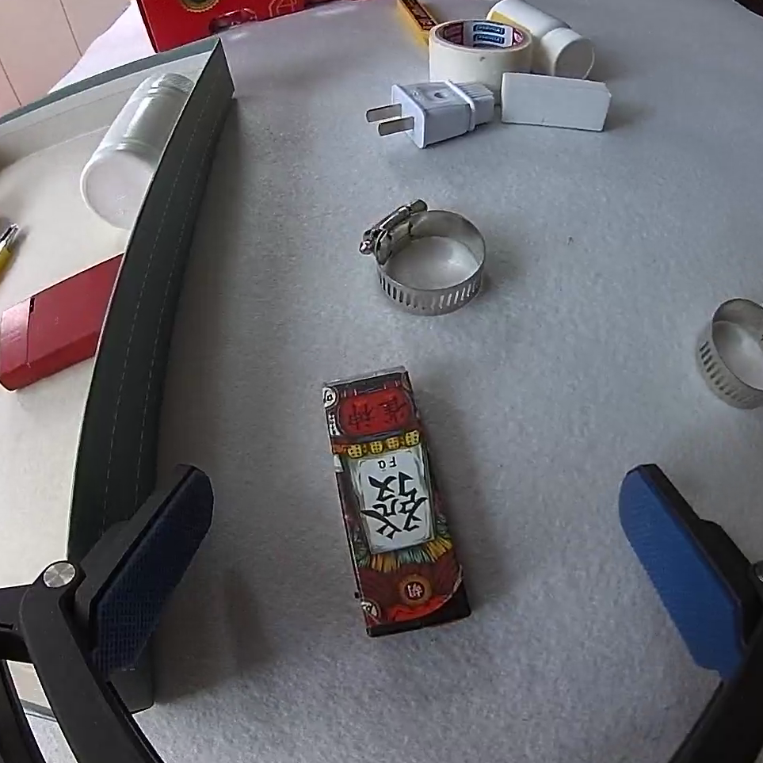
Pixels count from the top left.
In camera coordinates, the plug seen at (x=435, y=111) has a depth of 0.188 m.
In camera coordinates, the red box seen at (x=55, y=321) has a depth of 0.135 m.
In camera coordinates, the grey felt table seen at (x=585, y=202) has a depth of 0.180 m.
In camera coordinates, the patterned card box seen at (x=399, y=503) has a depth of 0.109 m.
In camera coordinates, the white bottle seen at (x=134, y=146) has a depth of 0.147 m.
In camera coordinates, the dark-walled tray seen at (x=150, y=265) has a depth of 0.135 m.
